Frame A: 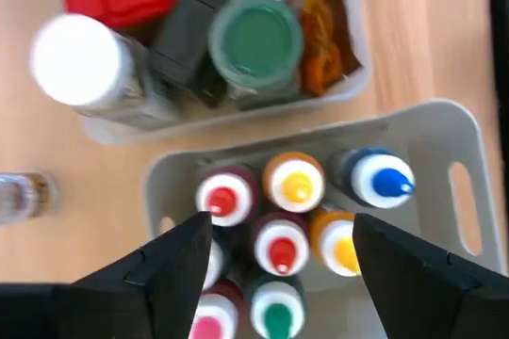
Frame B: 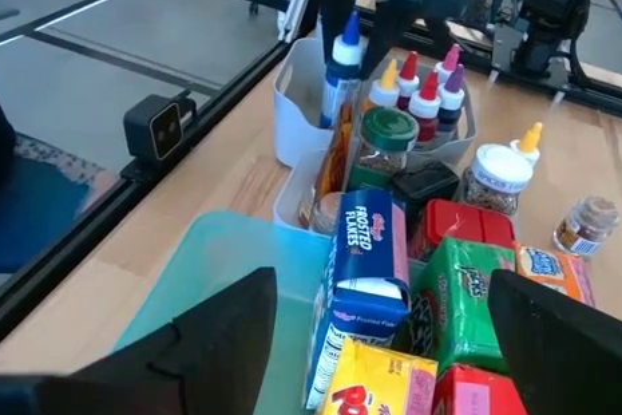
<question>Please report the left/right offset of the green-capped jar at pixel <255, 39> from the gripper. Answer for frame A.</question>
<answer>0.4 inches left</answer>
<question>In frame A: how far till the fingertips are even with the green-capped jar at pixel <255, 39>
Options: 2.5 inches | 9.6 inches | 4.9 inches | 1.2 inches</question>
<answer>2.5 inches</answer>
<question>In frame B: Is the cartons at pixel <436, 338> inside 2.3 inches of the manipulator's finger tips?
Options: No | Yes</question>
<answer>No</answer>
